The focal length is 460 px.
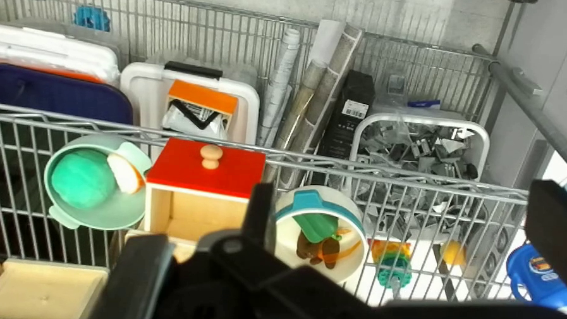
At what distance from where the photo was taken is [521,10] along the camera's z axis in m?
1.01

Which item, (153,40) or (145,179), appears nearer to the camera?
(145,179)

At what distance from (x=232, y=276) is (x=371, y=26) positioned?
1.14 metres

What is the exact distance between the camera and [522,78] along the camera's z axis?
3.126 ft

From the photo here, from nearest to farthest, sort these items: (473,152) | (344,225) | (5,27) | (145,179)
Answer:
(145,179) < (344,225) < (5,27) < (473,152)

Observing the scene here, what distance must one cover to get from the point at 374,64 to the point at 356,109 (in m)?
0.19

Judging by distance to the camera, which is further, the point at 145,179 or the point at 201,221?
the point at 201,221

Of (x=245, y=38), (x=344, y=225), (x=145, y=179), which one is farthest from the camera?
(x=245, y=38)

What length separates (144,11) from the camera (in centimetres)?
115.0

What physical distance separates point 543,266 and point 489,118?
632 mm

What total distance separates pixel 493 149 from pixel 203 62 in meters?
0.73

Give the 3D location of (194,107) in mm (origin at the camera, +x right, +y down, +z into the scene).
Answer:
(-174, -102, 929)

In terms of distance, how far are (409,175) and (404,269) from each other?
28.12 inches

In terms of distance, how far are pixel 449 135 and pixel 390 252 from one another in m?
0.39

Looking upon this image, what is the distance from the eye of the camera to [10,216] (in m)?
0.68

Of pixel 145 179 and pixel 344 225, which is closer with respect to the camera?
pixel 145 179

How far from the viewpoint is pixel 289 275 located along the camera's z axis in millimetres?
97

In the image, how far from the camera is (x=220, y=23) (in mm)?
1136

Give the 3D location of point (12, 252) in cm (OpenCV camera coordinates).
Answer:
(-39.0, 13.4, 70.9)

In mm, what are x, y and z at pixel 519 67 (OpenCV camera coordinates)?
(521, -203, 982)

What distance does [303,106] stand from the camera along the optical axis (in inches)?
43.44

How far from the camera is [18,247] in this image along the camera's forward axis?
0.70 metres

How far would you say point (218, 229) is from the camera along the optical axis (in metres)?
0.59
